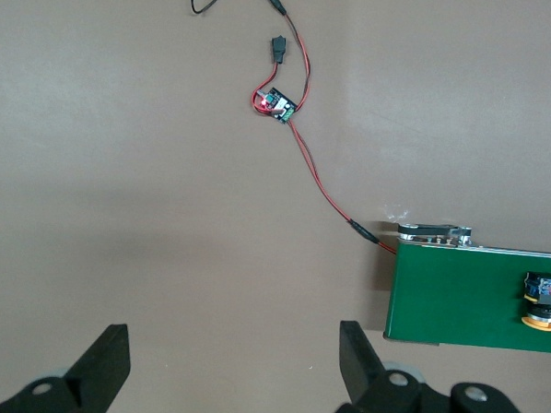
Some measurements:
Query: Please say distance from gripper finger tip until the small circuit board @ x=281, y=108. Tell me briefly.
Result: 43.7 cm.
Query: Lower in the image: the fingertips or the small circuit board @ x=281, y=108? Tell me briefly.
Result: The fingertips are lower in the image.
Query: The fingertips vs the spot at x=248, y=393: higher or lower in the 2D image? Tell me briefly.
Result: In the 2D image, the fingertips appear higher than the spot at x=248, y=393.
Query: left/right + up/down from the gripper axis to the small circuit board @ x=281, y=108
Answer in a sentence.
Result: It's 4.4 cm to the right and 16.3 cm up in the gripper's frame.
